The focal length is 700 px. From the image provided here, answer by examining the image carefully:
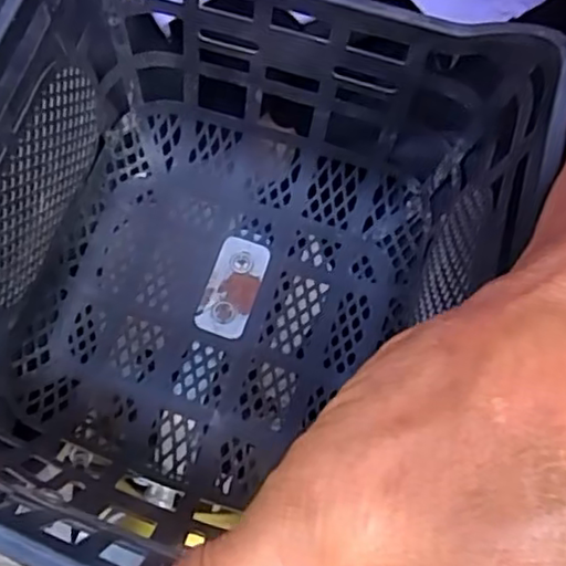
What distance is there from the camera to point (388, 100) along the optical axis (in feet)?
0.968

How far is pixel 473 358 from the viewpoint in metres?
0.129

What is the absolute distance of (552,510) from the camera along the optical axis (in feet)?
0.370

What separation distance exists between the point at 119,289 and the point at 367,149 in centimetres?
13.1

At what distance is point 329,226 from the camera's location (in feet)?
1.120

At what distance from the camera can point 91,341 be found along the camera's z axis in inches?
12.31

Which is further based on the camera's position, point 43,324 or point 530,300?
point 43,324

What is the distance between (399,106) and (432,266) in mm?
67

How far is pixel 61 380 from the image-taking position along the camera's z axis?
30.4cm

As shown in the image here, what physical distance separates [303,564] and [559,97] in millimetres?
167

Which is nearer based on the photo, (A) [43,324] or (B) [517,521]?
(B) [517,521]

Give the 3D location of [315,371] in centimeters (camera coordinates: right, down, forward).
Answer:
(1.3, 4.0, 31.9)

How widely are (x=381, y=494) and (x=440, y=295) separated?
15.8cm

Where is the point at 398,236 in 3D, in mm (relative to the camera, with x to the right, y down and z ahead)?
(52, -22, 335)

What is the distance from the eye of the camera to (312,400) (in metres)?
0.313

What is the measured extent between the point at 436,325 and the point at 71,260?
0.719ft

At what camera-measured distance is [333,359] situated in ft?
1.053

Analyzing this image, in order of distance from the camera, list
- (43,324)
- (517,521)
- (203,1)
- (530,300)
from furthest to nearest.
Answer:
1. (43,324)
2. (203,1)
3. (530,300)
4. (517,521)

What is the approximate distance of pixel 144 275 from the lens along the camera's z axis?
1.074 ft

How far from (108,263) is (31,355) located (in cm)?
5.6

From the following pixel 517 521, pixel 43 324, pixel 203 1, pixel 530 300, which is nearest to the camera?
pixel 517 521

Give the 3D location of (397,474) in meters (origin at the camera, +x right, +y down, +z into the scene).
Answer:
(0.018, 0.031, 0.119)
